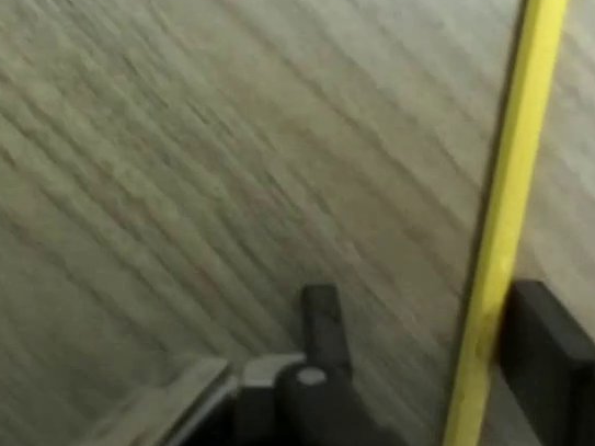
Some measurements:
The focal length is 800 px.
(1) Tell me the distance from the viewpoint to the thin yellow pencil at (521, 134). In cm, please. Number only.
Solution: 15.4
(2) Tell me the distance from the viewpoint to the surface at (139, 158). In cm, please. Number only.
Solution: 16.2
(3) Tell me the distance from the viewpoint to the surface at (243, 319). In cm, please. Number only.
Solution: 17.1
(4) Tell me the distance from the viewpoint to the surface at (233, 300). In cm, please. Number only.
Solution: 17.0
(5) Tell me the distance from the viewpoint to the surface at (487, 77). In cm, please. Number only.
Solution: 15.7
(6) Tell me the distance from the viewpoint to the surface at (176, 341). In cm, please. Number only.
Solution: 17.3
